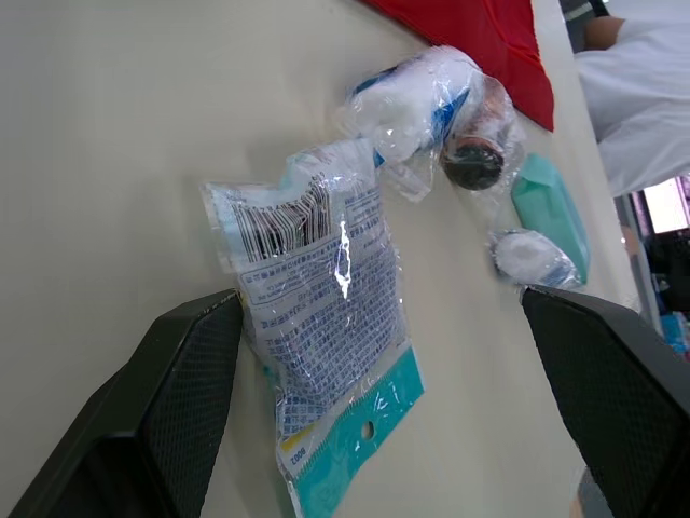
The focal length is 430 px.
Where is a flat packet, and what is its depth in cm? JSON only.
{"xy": [313, 324], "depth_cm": 10.3}
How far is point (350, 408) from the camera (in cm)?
11.7
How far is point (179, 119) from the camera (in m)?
0.108
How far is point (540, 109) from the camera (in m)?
0.395
